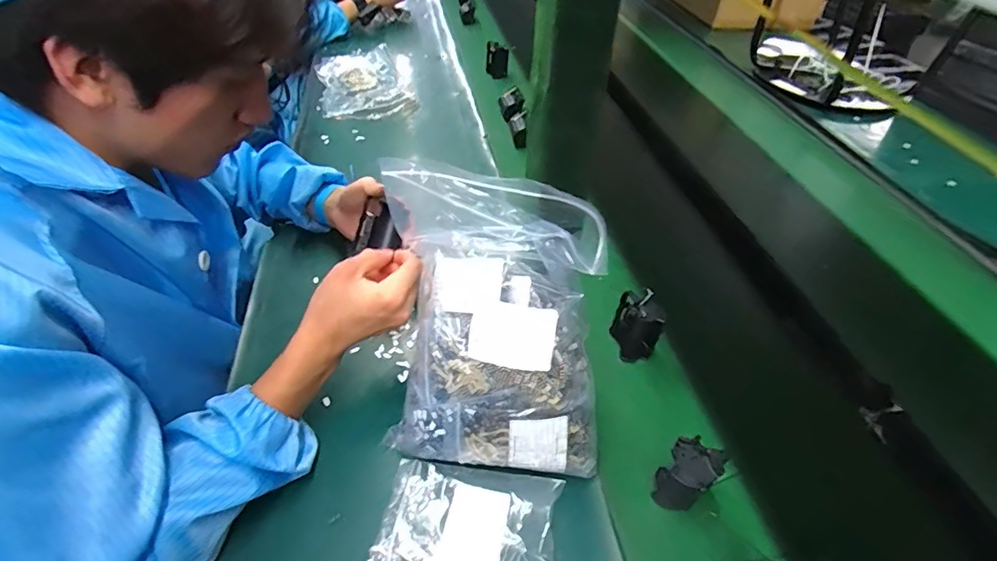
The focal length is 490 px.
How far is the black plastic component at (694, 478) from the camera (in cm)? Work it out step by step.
Edges: (699, 436), (655, 503)
Actual size ≈ 7.0 cm
Apparent size = sqrt((699 - 655)^2 + (503 - 436)^2) = 80 px
Depth = focal length * actual size / apparent size = 490 * 7.0 / 80 = 42.9 cm
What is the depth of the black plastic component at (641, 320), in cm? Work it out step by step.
Edges: (650, 289), (623, 362)
Actual size ≈ 8.8 cm
Apparent size = sqrt((650 - 623)^2 + (362 - 289)^2) = 78 px
Depth = focal length * actual size / apparent size = 490 * 8.8 / 78 = 55.3 cm
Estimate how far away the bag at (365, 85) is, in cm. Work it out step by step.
Edges: (313, 69), (413, 69)
Actual size ≈ 21.8 cm
Apparent size = 413 - 313 = 100 px
Depth = focal length * actual size / apparent size = 490 * 21.8 / 100 = 106.8 cm
